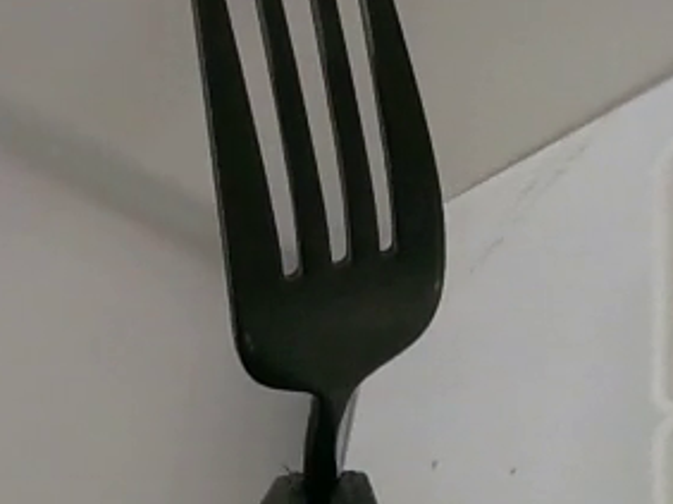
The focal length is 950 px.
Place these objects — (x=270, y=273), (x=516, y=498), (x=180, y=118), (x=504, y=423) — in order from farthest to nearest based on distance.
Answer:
(x=180, y=118) > (x=504, y=423) > (x=516, y=498) > (x=270, y=273)

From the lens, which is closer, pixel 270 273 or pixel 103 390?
pixel 270 273

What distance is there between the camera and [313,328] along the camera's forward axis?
0.398ft

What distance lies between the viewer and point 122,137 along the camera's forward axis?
78.9cm

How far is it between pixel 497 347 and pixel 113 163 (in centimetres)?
37.8

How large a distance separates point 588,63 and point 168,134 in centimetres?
33.4

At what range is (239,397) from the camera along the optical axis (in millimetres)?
863

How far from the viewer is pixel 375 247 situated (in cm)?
12.1

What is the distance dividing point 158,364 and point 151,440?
0.069 meters

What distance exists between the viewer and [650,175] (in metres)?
0.591

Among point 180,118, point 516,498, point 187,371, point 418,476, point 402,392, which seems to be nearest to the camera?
point 516,498

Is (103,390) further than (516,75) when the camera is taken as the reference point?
Yes

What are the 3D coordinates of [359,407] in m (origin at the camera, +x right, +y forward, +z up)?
(0.018, 0.749, -0.125)

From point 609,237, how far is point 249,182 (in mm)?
506

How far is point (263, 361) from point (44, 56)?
0.654m

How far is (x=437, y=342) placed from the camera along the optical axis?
699 millimetres

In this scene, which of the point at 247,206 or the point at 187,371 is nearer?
the point at 247,206

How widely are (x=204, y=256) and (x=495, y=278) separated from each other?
32.3 centimetres

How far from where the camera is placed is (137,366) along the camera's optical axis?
811mm

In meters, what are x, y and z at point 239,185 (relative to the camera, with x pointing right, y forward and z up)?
(-0.012, 0.120, 0.008)

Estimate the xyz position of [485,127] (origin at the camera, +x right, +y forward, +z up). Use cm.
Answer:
(10.8, 69.3, 8.8)

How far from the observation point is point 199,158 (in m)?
0.795

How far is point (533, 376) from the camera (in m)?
0.590
